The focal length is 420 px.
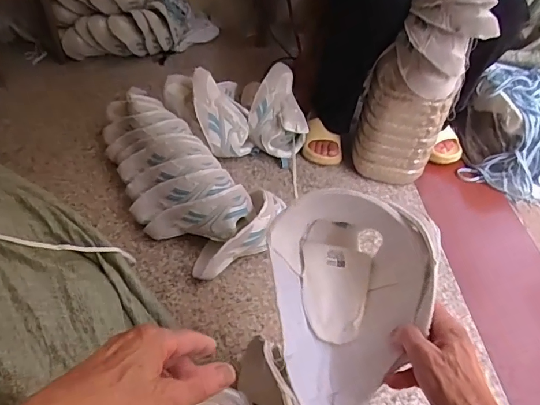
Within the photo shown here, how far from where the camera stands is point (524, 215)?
100.5cm

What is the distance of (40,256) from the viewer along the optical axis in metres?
0.529

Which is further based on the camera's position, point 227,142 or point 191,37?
point 191,37

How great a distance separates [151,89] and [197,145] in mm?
484

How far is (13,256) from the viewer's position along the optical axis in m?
0.486

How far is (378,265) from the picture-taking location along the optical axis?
49.1cm

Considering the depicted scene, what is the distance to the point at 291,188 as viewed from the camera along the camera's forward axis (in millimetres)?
1012

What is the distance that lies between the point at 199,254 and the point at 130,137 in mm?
348

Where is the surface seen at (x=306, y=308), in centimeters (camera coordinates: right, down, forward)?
(3.9, 11.5, 45.0)

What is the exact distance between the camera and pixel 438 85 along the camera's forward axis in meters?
0.781

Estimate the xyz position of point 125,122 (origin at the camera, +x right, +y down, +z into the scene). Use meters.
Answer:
(-0.350, -0.192, 1.001)

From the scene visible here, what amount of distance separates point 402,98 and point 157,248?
0.600 meters

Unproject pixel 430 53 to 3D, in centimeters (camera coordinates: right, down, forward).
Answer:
(28.6, -26.5, 74.4)

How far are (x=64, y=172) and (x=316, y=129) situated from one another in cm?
64.1

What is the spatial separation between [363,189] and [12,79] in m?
1.128

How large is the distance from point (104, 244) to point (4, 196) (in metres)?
0.144

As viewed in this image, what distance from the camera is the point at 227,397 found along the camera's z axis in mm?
532

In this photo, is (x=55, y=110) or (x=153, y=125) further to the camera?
(x=55, y=110)

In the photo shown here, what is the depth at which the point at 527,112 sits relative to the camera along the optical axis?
1009 millimetres

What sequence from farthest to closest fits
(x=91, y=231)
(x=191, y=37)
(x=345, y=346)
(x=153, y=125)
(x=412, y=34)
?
(x=191, y=37), (x=153, y=125), (x=412, y=34), (x=91, y=231), (x=345, y=346)

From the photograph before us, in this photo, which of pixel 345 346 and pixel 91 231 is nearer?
pixel 345 346

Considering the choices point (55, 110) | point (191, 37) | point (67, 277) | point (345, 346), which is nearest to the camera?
point (345, 346)

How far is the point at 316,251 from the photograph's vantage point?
507 mm
